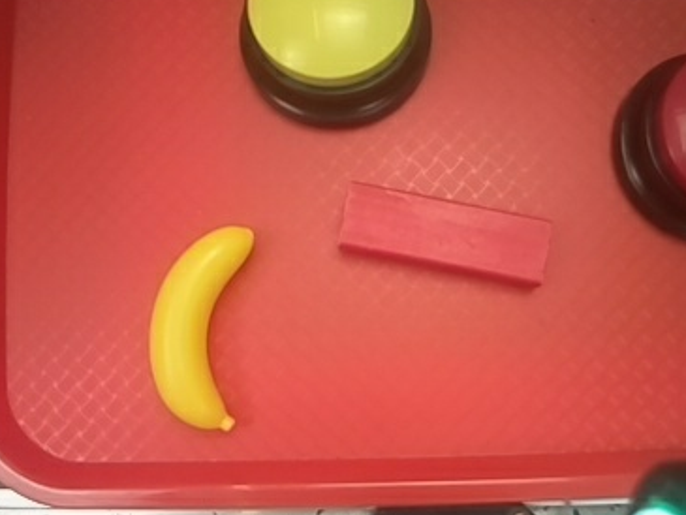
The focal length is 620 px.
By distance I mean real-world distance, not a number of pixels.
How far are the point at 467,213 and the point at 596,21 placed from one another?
0.12m

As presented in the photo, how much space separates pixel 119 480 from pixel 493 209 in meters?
0.21

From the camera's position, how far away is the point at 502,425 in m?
0.28

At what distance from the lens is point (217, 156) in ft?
1.00

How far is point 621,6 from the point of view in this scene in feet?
1.01

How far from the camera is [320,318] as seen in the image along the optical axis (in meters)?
0.29

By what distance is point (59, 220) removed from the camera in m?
0.31

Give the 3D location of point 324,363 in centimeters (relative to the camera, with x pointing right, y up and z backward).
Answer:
(-0.9, -4.8, -28.5)

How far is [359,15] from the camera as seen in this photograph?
282 millimetres

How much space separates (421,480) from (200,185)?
0.17 m

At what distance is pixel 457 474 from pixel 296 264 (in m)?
0.12

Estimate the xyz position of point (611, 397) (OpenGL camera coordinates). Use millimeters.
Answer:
(125, -64, -274)

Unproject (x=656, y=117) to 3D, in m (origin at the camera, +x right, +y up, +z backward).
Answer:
(0.139, 0.064, -0.271)

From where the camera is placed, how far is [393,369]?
0.926 ft

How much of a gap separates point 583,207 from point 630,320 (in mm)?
58

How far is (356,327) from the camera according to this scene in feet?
0.94

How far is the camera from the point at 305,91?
292 millimetres

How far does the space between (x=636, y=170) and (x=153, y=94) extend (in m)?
0.23
